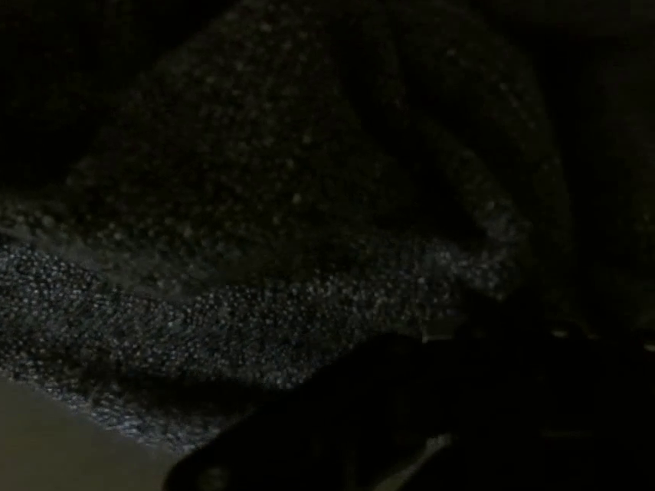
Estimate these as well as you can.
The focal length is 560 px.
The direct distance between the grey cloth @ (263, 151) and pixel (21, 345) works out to 12.1 cm.
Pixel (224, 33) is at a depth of 14.1 cm.
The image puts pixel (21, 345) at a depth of 20.2 cm.
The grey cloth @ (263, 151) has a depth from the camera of 14.0 cm.
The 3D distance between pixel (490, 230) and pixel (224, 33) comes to 8.4 cm.
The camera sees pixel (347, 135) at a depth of 14.4 cm.
